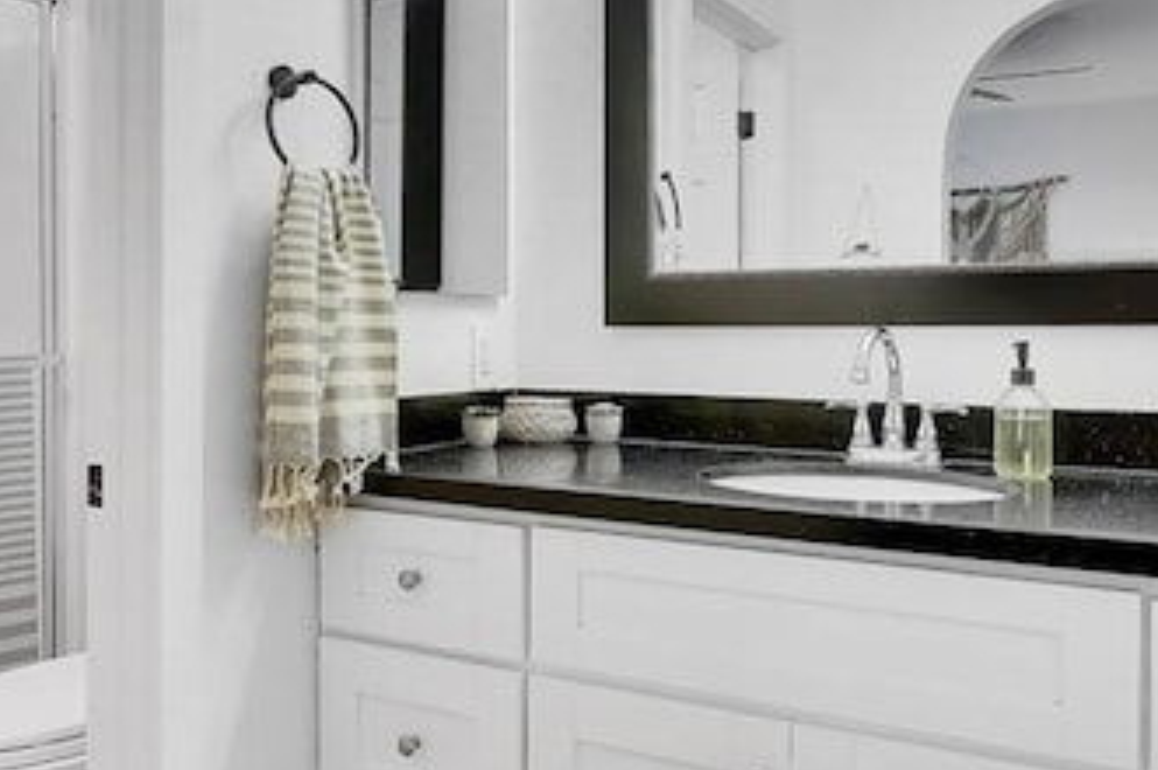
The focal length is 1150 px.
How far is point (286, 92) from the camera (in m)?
1.706
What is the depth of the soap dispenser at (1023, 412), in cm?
165.6
